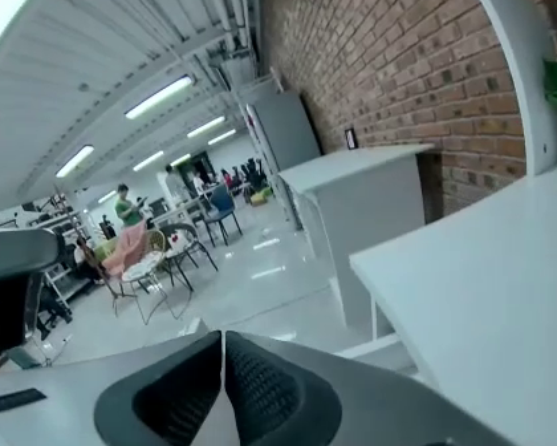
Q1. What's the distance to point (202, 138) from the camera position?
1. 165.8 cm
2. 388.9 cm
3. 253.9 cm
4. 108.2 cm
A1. 2. 388.9 cm

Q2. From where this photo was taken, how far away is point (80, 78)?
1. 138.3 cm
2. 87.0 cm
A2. 1. 138.3 cm

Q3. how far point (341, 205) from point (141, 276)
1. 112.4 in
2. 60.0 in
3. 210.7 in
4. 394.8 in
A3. 2. 60.0 in

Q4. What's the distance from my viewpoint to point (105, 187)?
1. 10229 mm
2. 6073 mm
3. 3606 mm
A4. 3. 3606 mm

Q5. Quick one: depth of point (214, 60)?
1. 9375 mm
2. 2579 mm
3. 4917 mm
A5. 2. 2579 mm

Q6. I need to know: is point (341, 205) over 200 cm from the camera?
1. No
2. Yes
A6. 1. No

